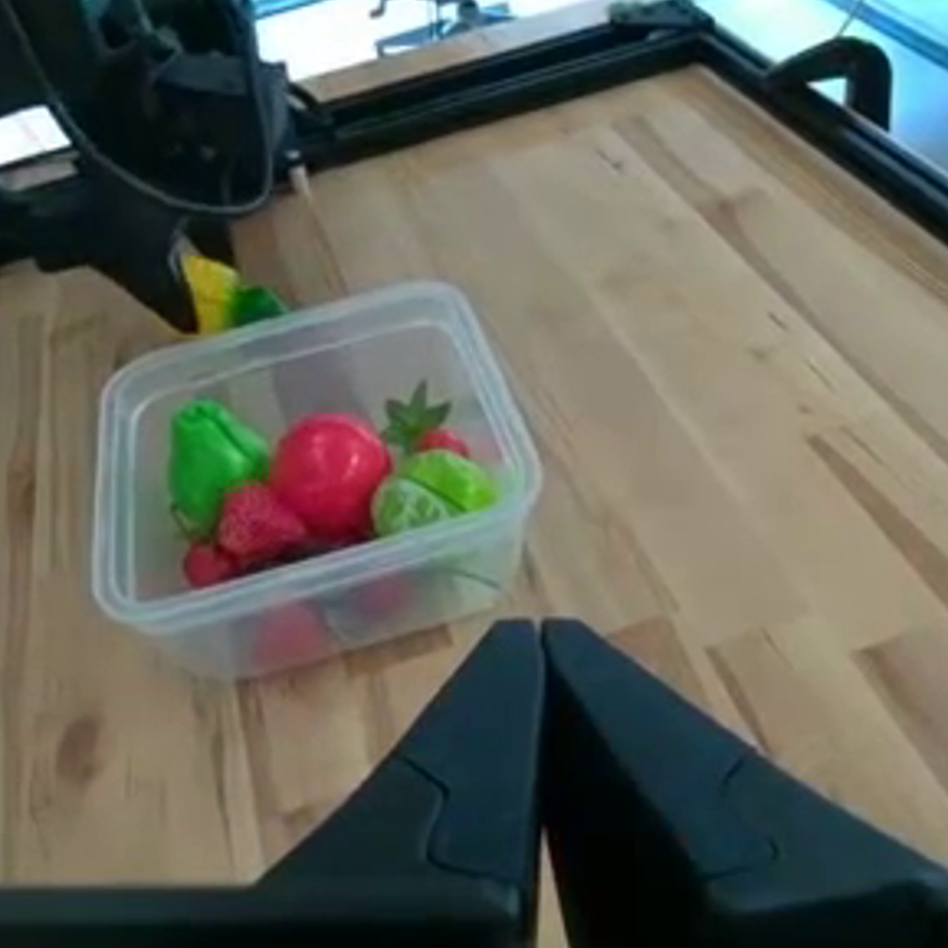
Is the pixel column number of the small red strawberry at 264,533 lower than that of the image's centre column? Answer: Yes.
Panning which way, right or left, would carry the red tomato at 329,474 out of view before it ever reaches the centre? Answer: Right.
